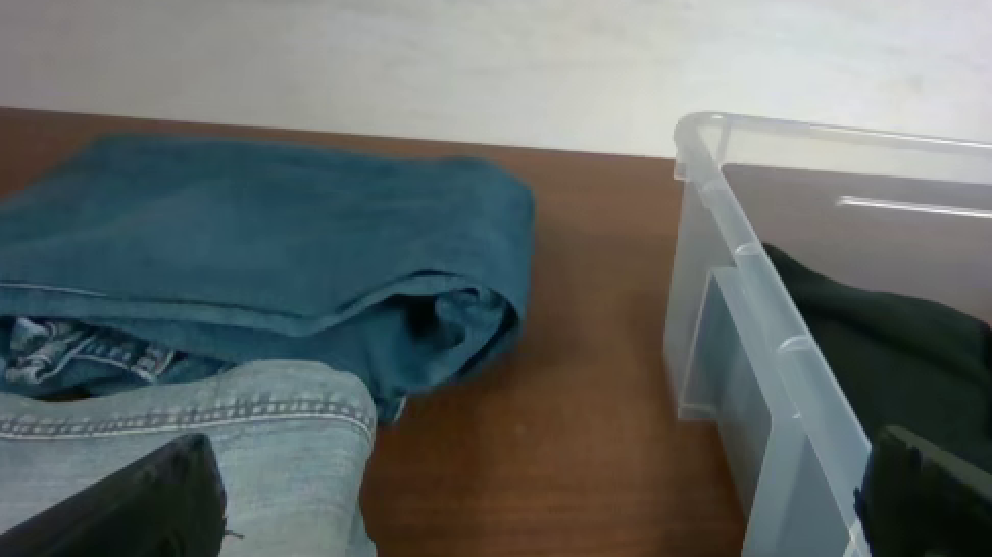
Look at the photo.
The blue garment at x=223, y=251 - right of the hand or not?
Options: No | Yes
No
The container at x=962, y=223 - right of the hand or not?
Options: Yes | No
Yes
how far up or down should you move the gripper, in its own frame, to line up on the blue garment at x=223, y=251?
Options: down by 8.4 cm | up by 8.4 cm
down by 8.4 cm
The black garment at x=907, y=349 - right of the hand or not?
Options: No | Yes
Yes
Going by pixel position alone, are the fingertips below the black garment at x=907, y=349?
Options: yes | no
yes
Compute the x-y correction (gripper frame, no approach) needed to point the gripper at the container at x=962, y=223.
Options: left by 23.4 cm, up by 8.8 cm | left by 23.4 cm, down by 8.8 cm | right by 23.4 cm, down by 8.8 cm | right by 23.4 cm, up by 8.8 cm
right by 23.4 cm, down by 8.8 cm
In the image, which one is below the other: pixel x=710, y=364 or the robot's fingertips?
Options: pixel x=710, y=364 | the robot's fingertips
the robot's fingertips
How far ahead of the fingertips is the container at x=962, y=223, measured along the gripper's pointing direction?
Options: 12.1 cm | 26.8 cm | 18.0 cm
26.8 cm
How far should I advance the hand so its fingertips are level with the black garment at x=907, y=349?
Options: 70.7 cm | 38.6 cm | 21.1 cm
21.1 cm
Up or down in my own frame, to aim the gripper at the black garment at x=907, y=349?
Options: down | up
down
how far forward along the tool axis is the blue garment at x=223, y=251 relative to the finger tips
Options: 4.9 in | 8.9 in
8.9 in
